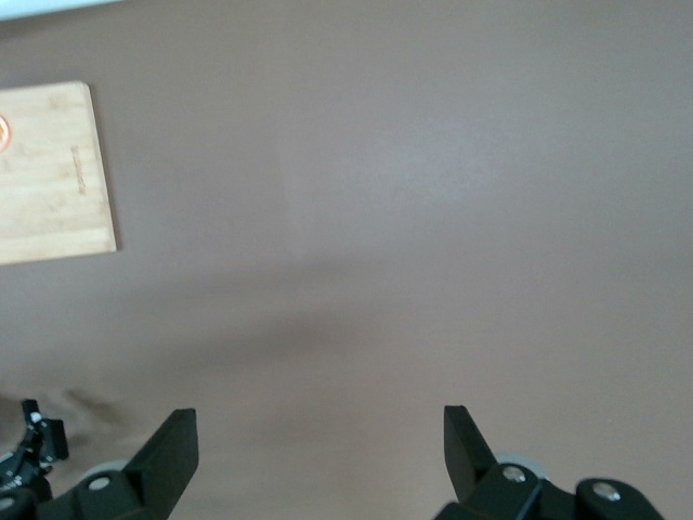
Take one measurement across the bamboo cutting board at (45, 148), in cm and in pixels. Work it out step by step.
Actual span ≈ 24.1 cm
Opposite edges: (38, 87), (58, 257)
Span in pixels = √((58 - 38)² + (257 - 87)²) = 171 px
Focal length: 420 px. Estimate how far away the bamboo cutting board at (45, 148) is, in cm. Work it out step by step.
Depth = focal length × actual span / span in pixels = 420 × 24.1 / 171 = 59.2 cm
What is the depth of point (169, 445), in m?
0.13
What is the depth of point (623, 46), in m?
0.56
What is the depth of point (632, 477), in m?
0.63
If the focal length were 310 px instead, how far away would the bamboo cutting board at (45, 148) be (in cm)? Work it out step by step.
Depth = focal length × actual span / span in pixels = 310 × 24.1 / 171 = 43.7 cm
